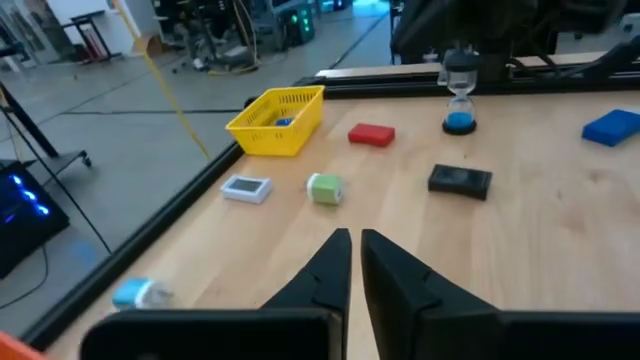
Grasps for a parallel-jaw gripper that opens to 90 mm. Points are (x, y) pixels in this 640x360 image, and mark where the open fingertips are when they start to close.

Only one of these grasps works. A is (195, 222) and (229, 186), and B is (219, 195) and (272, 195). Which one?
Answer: B

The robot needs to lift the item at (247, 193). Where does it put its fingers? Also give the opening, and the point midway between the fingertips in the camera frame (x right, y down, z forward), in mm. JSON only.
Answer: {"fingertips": [[241, 212], [251, 174]], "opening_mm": 83, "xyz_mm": [-101, 11, 433]}

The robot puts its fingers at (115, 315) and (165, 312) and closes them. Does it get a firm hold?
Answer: Yes

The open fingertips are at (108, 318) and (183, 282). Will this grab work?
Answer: Yes

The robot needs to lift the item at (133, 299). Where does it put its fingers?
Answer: [[108, 305], [186, 305]]

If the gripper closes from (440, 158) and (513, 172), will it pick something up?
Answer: No

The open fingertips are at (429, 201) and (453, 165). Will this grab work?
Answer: Yes

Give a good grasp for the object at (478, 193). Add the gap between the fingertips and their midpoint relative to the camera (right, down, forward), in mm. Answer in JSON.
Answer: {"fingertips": [[429, 169], [501, 189]], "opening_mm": 83, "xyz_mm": [160, -6, 368]}

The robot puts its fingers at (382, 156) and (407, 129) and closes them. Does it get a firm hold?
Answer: No

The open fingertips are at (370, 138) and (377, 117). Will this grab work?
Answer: No

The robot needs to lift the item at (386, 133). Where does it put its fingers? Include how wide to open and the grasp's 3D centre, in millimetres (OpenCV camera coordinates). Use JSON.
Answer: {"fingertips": [[345, 135], [398, 144]], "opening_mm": 89, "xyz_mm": [71, -66, 480]}

